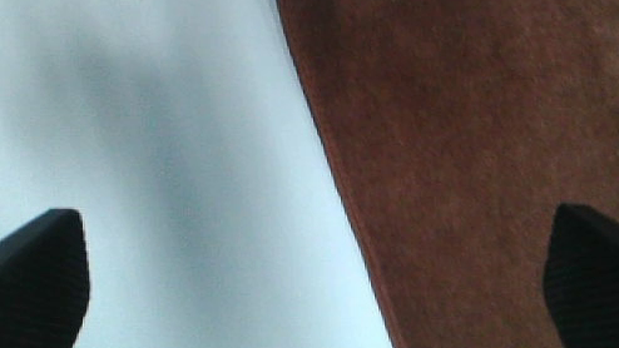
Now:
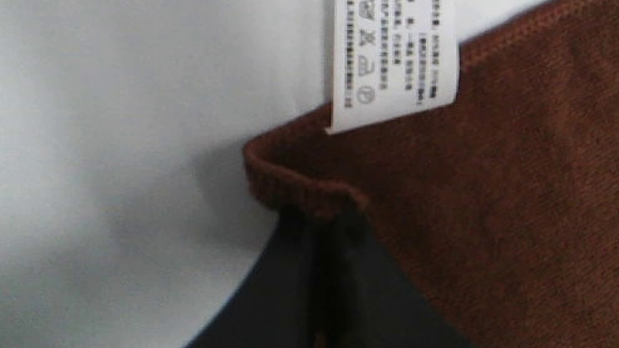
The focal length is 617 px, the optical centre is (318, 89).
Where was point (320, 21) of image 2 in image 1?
out of view
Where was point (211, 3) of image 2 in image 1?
out of view
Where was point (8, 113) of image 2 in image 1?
out of view
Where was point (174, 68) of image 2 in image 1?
out of view
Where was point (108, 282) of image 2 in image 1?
out of view
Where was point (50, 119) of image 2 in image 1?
out of view
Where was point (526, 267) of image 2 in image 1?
out of view
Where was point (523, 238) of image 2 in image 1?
out of view
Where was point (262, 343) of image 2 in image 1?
on the gripper
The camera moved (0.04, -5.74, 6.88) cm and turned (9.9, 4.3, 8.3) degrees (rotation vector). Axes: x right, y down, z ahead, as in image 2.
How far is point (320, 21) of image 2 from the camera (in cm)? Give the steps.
Same point in image 1: out of view, so can't triangulate
Estimated depth ≈ 13.8 cm
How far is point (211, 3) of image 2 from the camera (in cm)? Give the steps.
Same point in image 1: out of view, so can't triangulate
Estimated depth ≈ 13.2 cm
